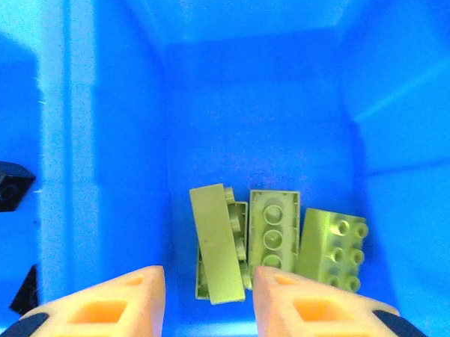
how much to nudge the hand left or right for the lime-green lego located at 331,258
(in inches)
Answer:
From here, 2.8 inches right.
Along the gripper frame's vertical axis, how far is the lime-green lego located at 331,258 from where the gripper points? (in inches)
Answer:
Shift 1.8 inches down.
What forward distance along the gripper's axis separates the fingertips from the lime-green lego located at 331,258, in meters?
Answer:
The lime-green lego located at 331,258 is 0.060 meters ahead.
